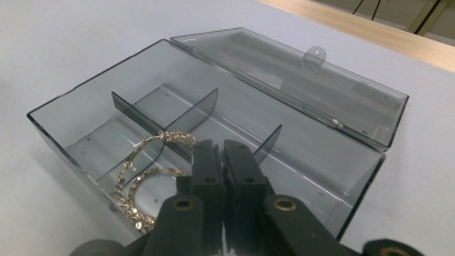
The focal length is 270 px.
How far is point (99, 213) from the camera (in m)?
0.173
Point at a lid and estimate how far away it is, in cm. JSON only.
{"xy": [339, 97], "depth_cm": 24.1}
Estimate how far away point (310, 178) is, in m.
0.188
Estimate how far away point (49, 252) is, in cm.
15.8
